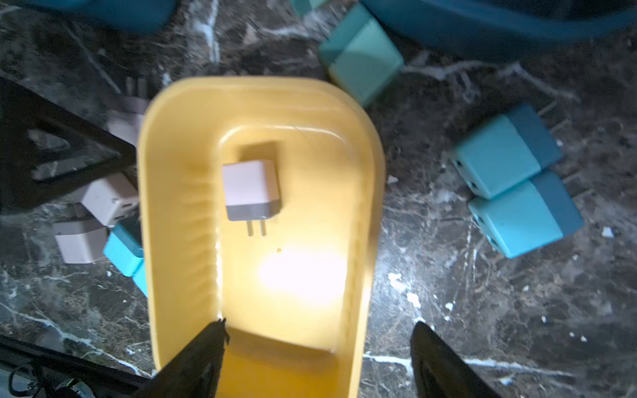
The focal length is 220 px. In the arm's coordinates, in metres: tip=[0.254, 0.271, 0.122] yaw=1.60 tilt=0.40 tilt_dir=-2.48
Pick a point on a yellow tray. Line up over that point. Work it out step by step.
Yellow tray: at (286, 282)
Going straight down, the gripper lands at: (346, 245)
Error right in the picture ~ -0.056 m
Error up in the picture ~ -0.039 m
Picture right, in the arm's axes = (cos(yaw), sin(yaw)) = (cos(1.60), sin(1.60)) = (-0.029, 1.000)
Picture up, in the arm's axes = (-sin(yaw), cos(yaw)) = (-1.000, -0.029)
Move = error right * picture right + error up * picture up = -0.056 * (-0.029, 1.000) + (-0.039) * (-1.000, -0.029) = (0.041, -0.055) m
Goal = tip + move = (0.254, 0.271) + (0.041, -0.055) = (0.295, 0.216) m
Length of the move = sqrt(0.041**2 + (-0.055)**2) = 0.069 m
Lined up before the move (within 0.02 m)? 0.069 >= 0.02, so no
